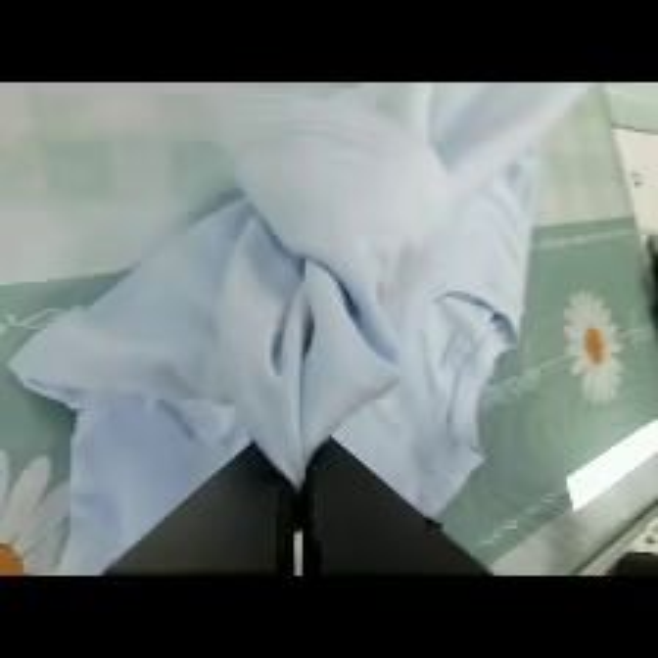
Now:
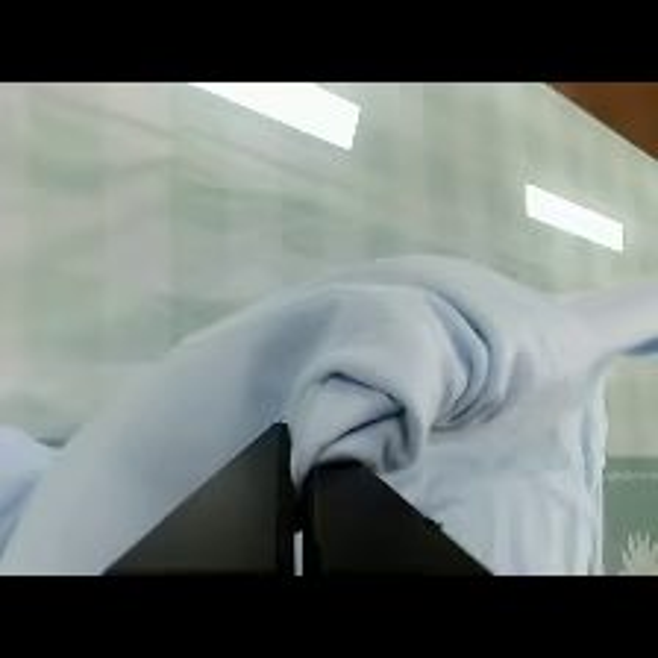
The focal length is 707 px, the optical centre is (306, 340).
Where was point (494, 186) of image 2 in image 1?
out of view
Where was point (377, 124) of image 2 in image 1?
out of view
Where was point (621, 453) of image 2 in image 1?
[551, 223]
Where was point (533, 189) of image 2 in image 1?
out of view
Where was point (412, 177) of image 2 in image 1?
out of view
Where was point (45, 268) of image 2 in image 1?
out of view
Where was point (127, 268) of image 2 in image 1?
out of view
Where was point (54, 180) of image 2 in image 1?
out of view
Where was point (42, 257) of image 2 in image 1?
out of view
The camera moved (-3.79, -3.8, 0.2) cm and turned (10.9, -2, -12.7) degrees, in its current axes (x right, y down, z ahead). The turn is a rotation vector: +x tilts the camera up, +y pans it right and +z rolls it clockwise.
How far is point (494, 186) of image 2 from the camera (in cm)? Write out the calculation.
In image 1: out of view, so can't triangulate
Depth by eye ≈ 62.9 cm
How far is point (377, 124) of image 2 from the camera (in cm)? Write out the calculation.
In image 1: out of view, so can't triangulate
Depth by eye ≈ 52.9 cm
